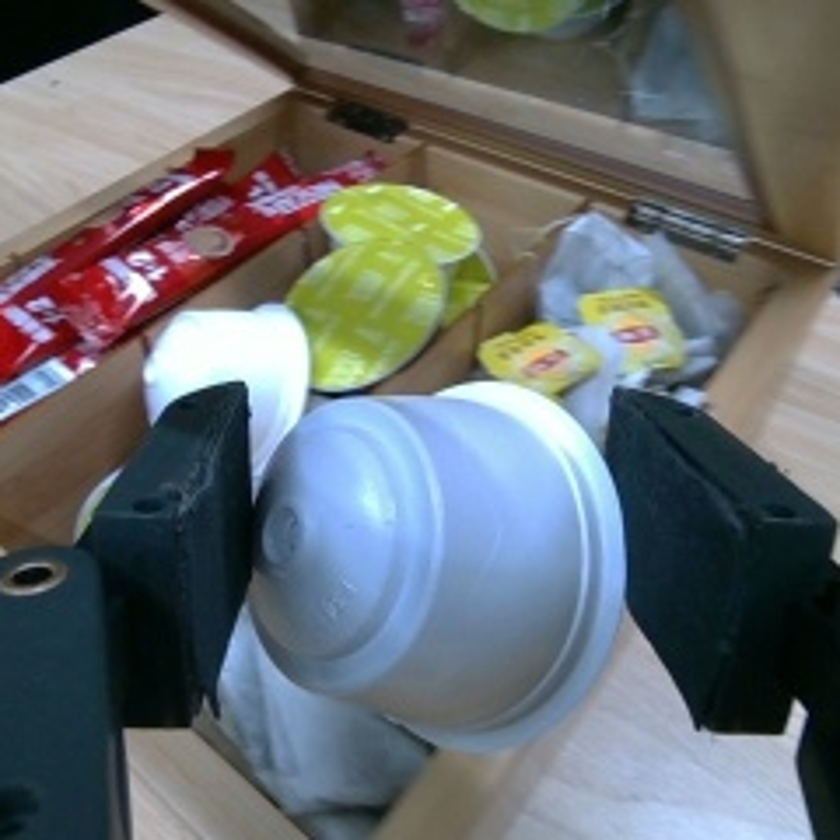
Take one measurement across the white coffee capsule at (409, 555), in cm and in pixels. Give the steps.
Physical span ~ 4.3 cm
Endpoints: (260, 532), (620, 588)
Span in the image = sqrt((620 - 260)**2 + (588 - 532)**2) = 364 px
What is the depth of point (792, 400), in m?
0.293
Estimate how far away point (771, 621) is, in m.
0.073
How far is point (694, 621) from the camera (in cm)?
7.9
